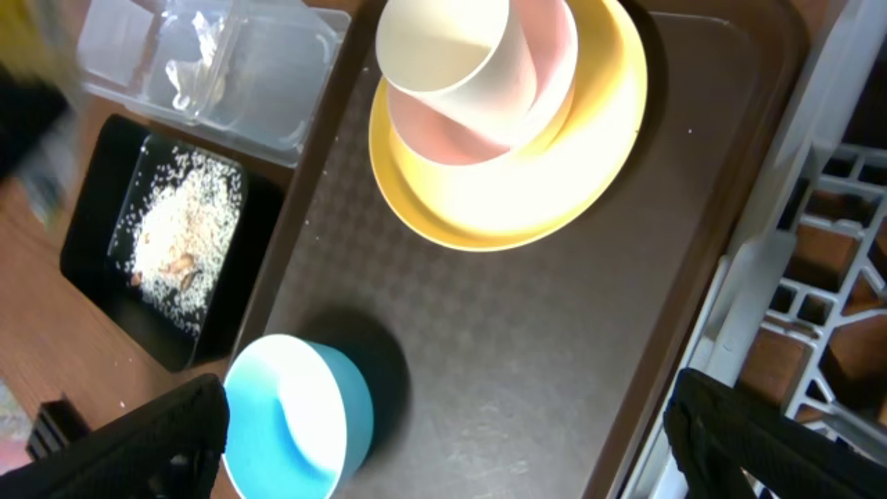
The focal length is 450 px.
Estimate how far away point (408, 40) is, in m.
0.236
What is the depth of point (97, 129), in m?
0.577
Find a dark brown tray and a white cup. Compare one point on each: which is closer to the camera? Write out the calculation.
Dark brown tray: at (537, 327), depth ≈ 27.1 cm
White cup: at (451, 42), depth ≈ 23.0 cm
Depths: 23.0 < 27.1
Answer: white cup
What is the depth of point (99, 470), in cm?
6.2
